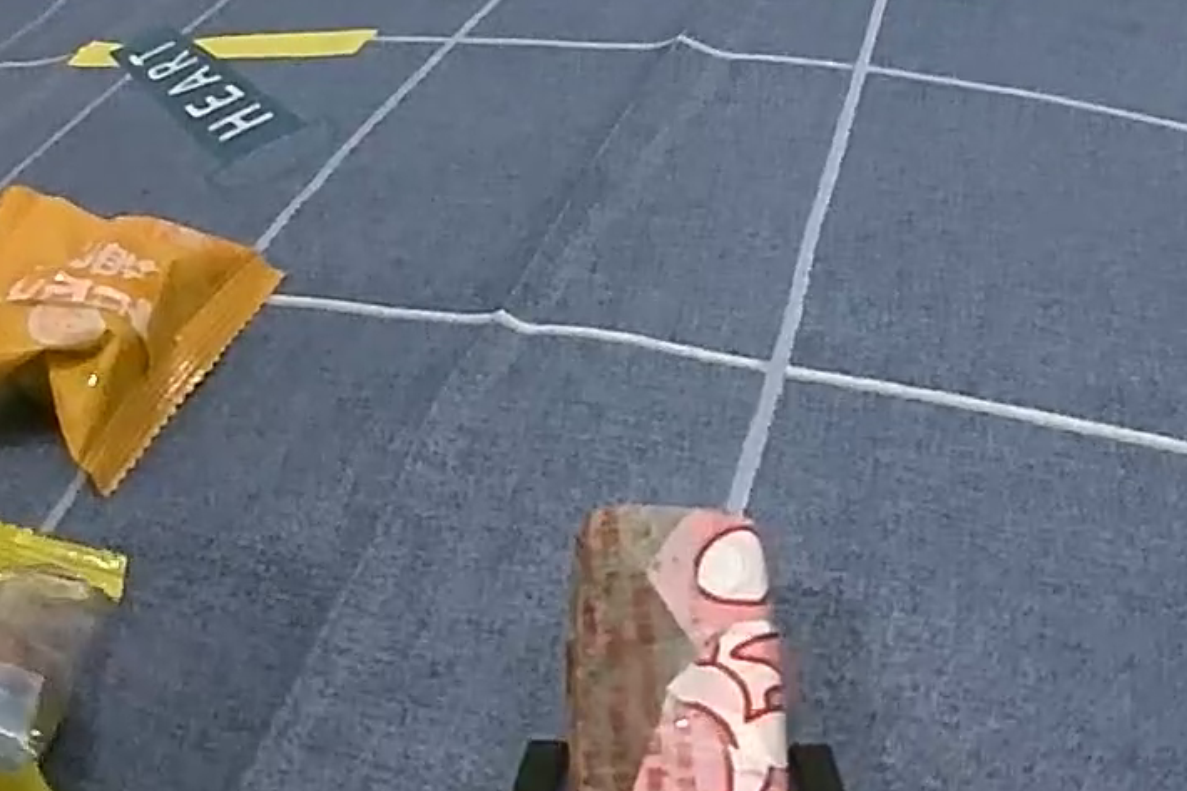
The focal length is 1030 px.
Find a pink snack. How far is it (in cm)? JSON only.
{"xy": [677, 654], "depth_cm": 10.7}
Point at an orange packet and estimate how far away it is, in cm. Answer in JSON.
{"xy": [129, 306], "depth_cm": 17.3}
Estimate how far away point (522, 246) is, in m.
0.211
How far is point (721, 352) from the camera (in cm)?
18.5
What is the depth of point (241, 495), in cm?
16.9
